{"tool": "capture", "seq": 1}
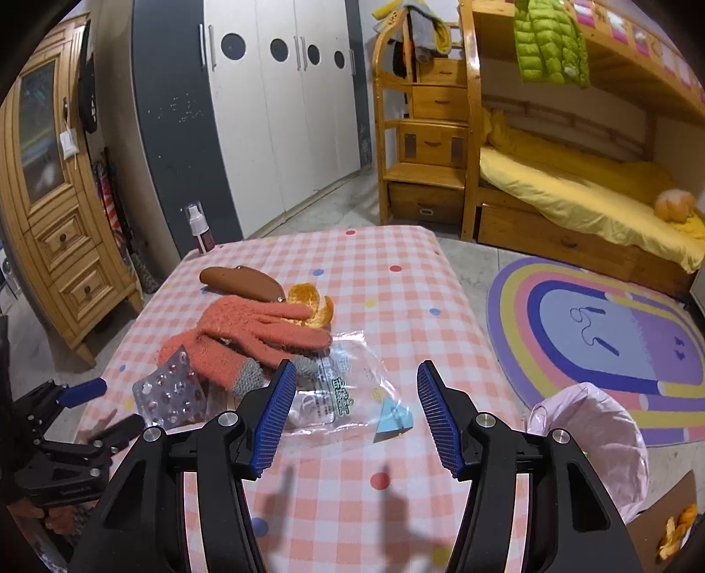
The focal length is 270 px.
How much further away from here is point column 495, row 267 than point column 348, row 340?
About 816 mm further away.
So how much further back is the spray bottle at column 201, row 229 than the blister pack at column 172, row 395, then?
About 220 mm.
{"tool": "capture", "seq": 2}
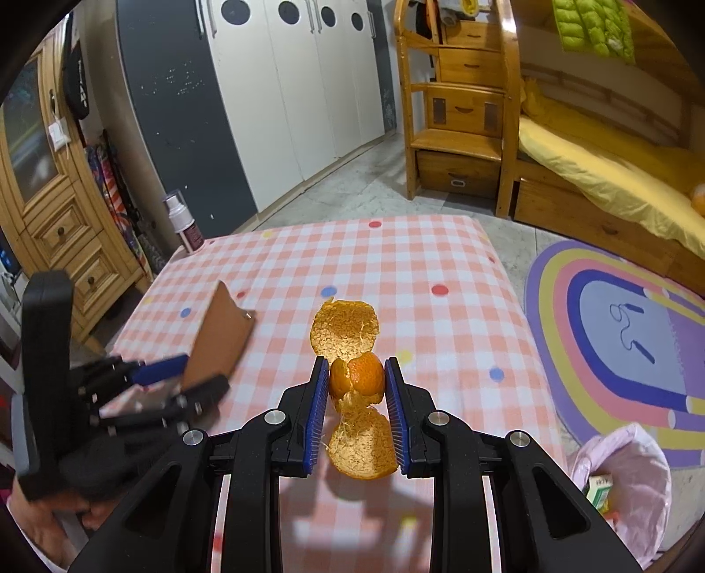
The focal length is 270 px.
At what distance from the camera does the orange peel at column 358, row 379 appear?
Looks like 109 mm.
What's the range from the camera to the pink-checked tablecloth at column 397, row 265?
Estimated at 260 mm.
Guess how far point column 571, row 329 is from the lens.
Maybe 619 mm.
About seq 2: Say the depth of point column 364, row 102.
Around 1657 mm.
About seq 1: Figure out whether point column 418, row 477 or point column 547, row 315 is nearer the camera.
Point column 418, row 477, it seems.
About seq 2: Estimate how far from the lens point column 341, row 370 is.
113 mm or so.
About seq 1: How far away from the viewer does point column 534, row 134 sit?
Estimated at 1674 mm.
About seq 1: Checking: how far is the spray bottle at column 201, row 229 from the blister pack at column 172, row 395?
Looks like 321 mm.
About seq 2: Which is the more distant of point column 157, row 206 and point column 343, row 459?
Probably point column 157, row 206.
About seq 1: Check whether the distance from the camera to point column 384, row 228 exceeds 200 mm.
yes
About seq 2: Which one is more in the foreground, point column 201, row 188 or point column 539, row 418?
Point column 539, row 418 is nearer the lens.
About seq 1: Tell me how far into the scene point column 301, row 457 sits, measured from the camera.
Depth: 166 mm.
